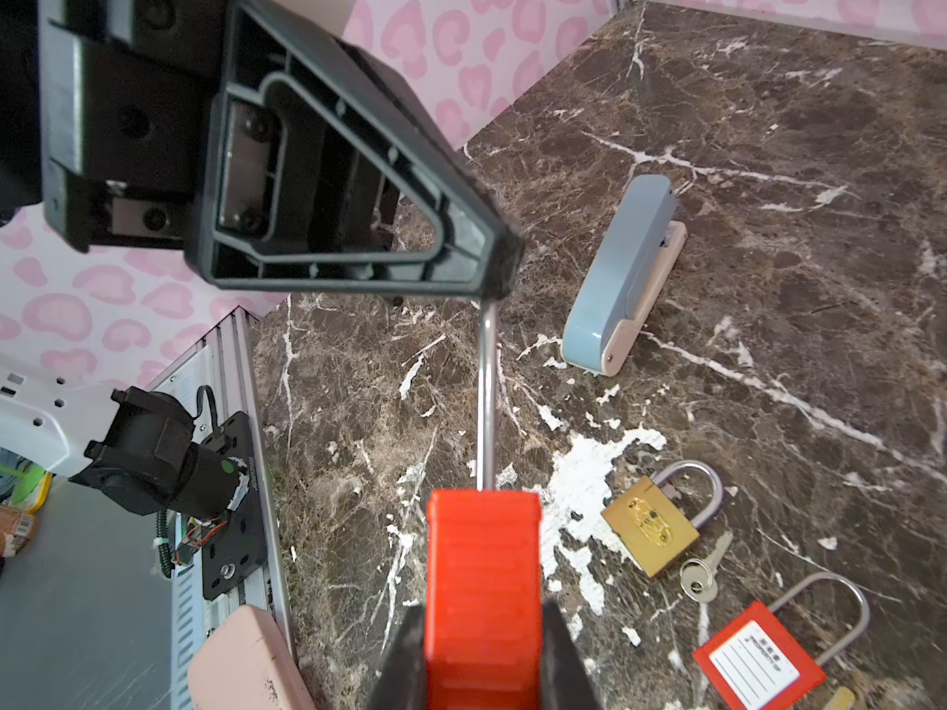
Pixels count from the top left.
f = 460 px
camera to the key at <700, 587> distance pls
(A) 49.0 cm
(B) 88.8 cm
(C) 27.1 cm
(C)
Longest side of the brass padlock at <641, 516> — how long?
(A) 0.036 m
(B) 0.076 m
(B)
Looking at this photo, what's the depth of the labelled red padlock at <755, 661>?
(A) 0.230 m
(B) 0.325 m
(A)
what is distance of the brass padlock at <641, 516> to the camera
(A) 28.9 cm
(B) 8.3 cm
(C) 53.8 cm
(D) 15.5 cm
(A)
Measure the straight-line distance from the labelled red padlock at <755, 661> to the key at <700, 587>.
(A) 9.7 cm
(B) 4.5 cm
(B)
